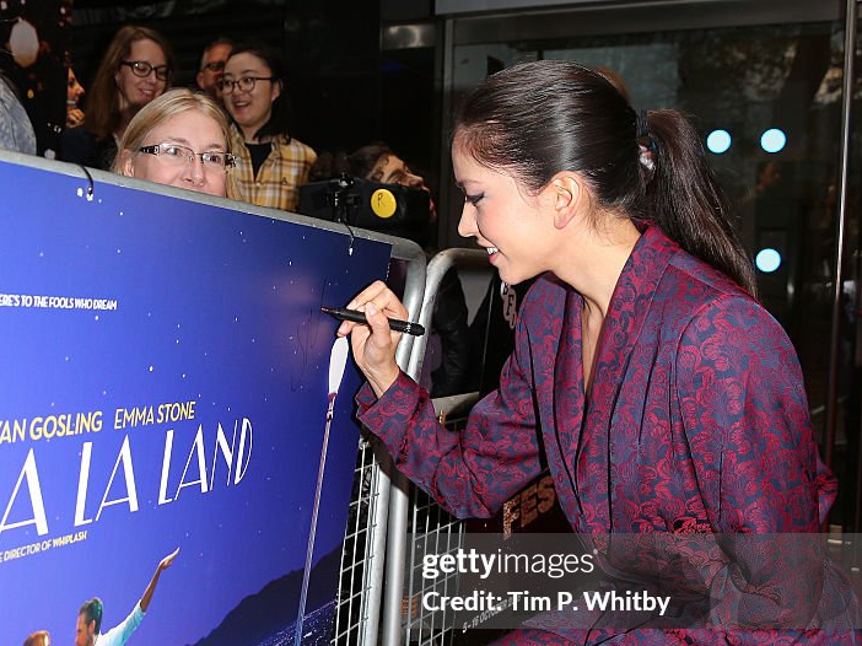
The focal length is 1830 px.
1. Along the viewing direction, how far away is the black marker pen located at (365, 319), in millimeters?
~2383mm
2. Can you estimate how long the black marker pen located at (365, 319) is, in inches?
~5.5in
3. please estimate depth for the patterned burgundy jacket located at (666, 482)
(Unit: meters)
~2.282m
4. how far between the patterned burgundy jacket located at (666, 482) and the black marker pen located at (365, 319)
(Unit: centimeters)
~43.9cm
